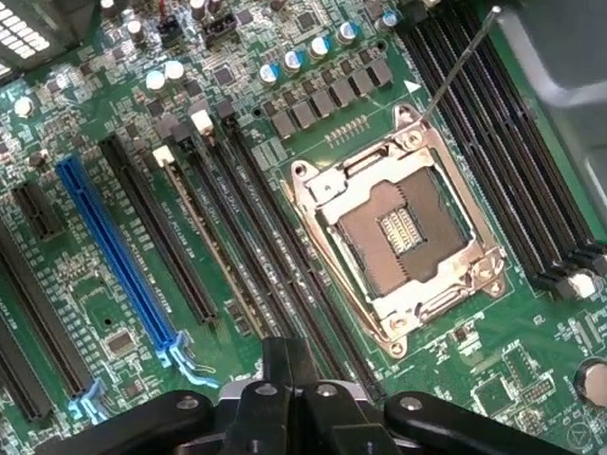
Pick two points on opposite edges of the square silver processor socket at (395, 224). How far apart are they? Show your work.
Actual span ≈ 8.5 cm
Opposite edges: (357, 152), (443, 313)
Apparent span = √((443 − 357)² + (313 − 152)²) = 183 px
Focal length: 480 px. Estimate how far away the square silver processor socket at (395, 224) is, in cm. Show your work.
Distance = focal length × actual span / apparent span = 480 × 8.5 / 183 = 22.3 cm
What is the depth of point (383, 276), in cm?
22.3
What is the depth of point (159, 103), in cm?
21.6
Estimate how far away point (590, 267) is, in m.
0.217
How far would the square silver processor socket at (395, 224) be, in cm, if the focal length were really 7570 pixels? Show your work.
Distance = focal length × actual span / apparent span = 7570 × 8.5 / 183 = 351.6 cm
